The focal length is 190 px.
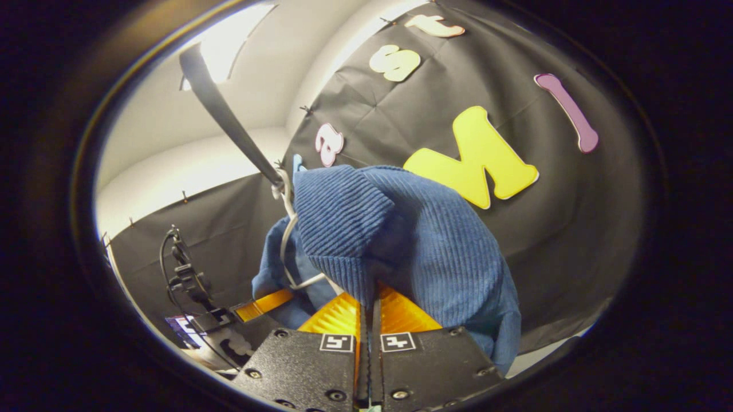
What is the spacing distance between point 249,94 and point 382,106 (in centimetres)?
176.9

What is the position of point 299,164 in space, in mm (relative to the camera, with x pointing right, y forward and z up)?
(-425, 1033, 321)

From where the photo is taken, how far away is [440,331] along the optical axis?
6.4 centimetres

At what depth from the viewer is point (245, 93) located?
3.985ft

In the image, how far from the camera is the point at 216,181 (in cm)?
142.0

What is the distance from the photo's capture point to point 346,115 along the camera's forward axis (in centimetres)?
73.8

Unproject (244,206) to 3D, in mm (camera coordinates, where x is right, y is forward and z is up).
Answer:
(-890, 1093, 31)

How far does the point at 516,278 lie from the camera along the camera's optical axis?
0.40 metres

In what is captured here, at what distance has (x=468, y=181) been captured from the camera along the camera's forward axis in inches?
17.90

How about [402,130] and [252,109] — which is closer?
[402,130]

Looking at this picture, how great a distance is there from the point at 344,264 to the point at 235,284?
1.37 meters

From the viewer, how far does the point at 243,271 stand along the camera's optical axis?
1.03 m

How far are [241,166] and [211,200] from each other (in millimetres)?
1048

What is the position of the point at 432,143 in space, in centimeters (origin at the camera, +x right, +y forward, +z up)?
(19.7, 50.5, 23.5)

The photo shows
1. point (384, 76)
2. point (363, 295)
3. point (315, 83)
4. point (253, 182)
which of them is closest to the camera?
point (363, 295)

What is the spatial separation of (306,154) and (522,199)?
3.499 ft

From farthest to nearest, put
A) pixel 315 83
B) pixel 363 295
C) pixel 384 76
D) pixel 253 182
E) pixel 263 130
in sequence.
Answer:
pixel 263 130, pixel 315 83, pixel 253 182, pixel 384 76, pixel 363 295

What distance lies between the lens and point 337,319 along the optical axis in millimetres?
88

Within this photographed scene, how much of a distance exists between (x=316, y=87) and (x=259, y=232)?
1.58 metres

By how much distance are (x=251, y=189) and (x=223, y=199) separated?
0.23 meters

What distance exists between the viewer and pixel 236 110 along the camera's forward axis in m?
1.36

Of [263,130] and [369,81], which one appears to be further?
[263,130]

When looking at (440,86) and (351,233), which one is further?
(440,86)
